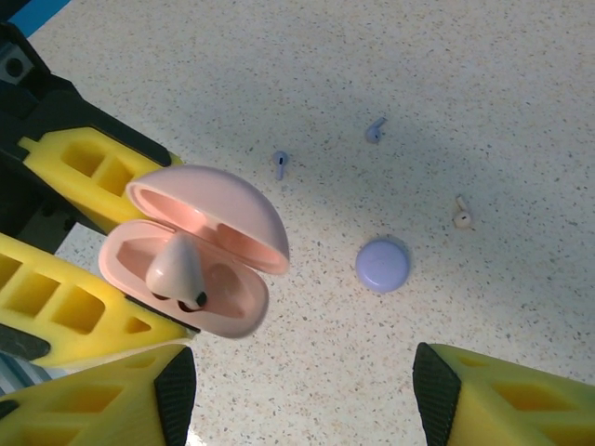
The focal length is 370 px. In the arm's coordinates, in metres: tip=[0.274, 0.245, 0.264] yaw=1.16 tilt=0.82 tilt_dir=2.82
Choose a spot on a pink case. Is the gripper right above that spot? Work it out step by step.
Pink case: pixel (232, 307)
Where the gripper would land: (332, 363)
Offset right in the picture ≈ -0.019 m
Offset up in the picture ≈ 0.014 m
Picture right, in the arm's axes = (cos(yaw), sin(yaw)) = (cos(1.16), sin(1.16)) = (0.399, 0.917)
Picture up, in the arm's axes = (-sin(yaw), cos(yaw)) = (-0.917, 0.399)
Move = offset right * picture right + offset up * picture up = -0.019 * (0.399, 0.917) + 0.014 * (-0.917, 0.399) = (-0.020, -0.012) m
Goal = tip + move = (0.274, 0.245) + (-0.020, -0.012) = (0.254, 0.233) m
Length of the move = sqrt((-0.020)^2 + (-0.012)^2) = 0.023 m
Lined up (within 0.02 m)? 0.023 >= 0.02, so no
